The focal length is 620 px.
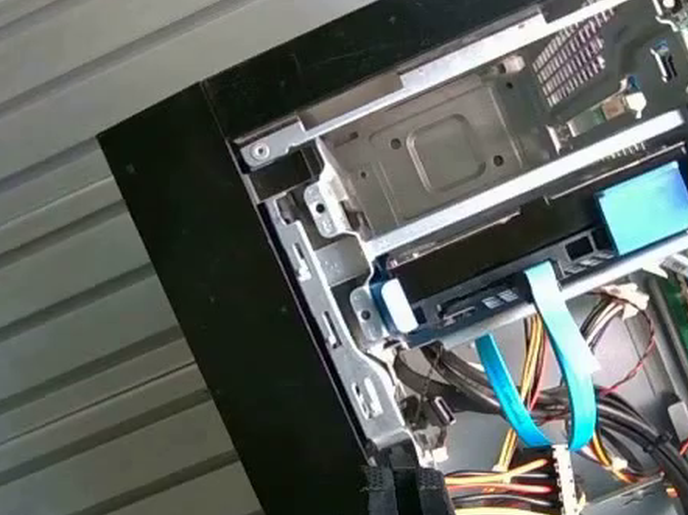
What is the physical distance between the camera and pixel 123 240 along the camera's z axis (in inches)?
14.25

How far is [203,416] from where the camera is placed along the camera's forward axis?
36.4 cm

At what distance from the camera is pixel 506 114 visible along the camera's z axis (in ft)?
1.093

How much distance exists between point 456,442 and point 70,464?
22.9 centimetres

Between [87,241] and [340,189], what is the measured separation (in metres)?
0.205

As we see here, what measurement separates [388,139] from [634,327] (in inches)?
6.73

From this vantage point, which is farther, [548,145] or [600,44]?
[548,145]

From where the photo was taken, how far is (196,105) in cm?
17.6

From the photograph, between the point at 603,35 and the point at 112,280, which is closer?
the point at 603,35

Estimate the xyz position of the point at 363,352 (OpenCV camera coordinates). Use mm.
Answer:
(6, 29, 187)

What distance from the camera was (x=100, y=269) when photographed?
0.364 meters

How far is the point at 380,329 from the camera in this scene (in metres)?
0.191

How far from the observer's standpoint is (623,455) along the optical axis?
0.328 metres

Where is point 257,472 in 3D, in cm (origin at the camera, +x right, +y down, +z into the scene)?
(-2.5, 6.3, 18.1)

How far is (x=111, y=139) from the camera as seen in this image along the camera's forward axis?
179 mm

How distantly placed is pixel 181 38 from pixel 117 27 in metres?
0.038

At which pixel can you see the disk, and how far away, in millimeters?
(494, 260), 191 millimeters

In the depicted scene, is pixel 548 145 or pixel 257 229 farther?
pixel 548 145
